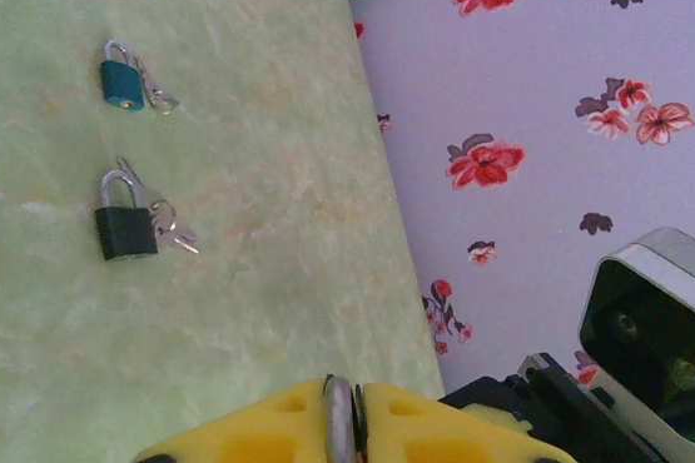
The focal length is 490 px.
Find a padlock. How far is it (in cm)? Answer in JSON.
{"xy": [125, 229], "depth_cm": 26.7}
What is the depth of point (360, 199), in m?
0.622
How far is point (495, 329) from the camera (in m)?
0.751
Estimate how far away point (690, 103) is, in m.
0.655
